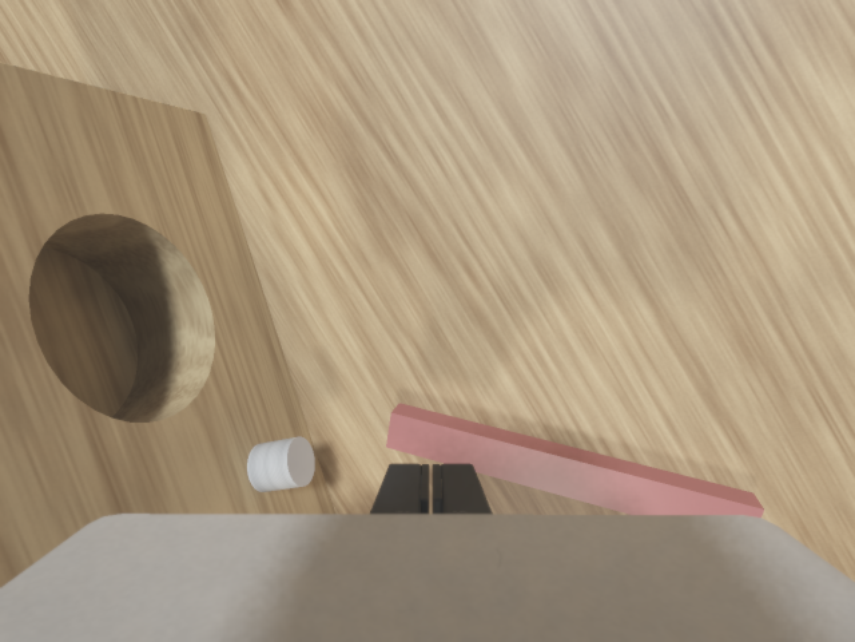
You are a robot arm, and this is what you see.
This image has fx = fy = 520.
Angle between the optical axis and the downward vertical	19°
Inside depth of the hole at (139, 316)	3.0 centimetres
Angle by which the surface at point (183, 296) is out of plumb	84°
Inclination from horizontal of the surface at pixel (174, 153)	90°
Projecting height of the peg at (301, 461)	1.4 centimetres
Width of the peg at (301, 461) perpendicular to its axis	1.5 centimetres
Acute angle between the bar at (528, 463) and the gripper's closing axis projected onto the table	9°
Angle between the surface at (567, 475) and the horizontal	0°
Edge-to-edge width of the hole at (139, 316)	5.2 centimetres
